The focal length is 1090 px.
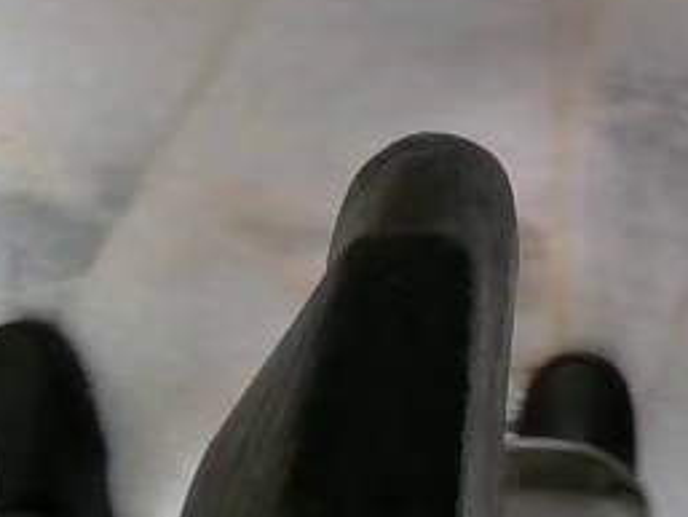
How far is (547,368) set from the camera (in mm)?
626

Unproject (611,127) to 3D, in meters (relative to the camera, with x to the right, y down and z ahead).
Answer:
(0.157, -0.076, 0.616)

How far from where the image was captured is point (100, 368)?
0.695m

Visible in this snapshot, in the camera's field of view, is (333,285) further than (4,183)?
No

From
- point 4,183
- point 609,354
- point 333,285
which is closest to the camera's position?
point 333,285

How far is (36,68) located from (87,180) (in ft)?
0.253

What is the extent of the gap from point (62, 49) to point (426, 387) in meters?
0.667

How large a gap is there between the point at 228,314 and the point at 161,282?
46mm

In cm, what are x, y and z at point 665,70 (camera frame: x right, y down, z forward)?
(18.9, -10.9, 60.7)

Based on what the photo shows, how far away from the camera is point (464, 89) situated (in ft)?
2.080

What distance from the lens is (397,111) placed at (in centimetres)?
64.3

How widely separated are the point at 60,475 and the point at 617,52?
0.406 m

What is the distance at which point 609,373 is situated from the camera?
2.018ft

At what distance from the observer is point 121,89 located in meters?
0.682

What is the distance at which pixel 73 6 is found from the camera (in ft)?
2.253

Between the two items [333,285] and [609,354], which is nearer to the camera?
[333,285]

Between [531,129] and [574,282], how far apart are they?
9.4 centimetres

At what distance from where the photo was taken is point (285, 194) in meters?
0.662

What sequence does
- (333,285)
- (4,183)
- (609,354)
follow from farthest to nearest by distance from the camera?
(4,183) > (609,354) > (333,285)

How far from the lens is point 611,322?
622 mm

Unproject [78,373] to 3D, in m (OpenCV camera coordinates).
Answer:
(-0.155, 0.066, 0.698)

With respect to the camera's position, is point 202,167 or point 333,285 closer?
point 333,285

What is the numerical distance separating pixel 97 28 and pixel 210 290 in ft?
0.577
